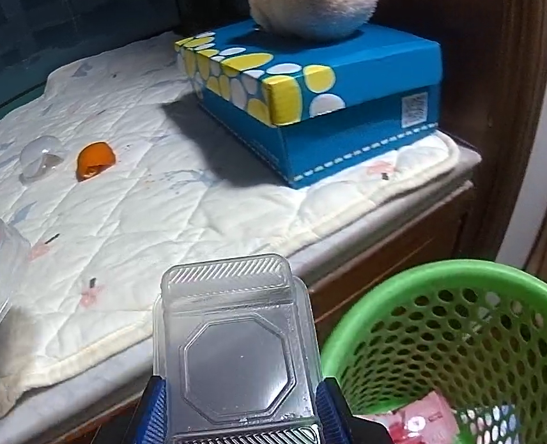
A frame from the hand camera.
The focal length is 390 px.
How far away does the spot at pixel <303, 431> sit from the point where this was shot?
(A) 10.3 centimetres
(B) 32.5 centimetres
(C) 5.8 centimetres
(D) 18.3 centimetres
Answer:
(A) 10.3 centimetres
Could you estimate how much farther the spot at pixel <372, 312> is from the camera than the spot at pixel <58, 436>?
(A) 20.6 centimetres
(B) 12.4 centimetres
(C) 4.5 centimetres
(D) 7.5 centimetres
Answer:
(D) 7.5 centimetres
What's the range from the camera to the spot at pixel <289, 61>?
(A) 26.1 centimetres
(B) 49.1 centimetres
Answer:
(A) 26.1 centimetres
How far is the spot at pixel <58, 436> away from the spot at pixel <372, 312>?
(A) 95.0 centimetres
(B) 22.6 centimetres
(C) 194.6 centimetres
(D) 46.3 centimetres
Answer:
(B) 22.6 centimetres
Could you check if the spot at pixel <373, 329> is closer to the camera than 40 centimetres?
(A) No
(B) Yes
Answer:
(B) Yes
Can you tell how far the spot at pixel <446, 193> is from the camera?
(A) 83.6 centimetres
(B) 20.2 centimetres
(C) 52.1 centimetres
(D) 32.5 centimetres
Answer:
(D) 32.5 centimetres
